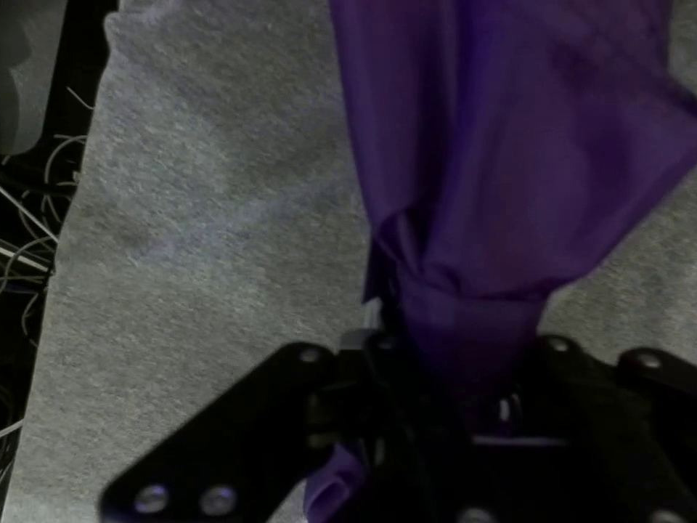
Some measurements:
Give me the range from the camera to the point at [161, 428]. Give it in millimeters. 311 mm
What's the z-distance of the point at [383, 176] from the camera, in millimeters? 136 mm
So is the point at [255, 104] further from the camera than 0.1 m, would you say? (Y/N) Y
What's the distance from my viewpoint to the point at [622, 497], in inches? 3.0 in
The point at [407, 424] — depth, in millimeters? 93 mm
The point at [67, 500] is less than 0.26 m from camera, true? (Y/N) N
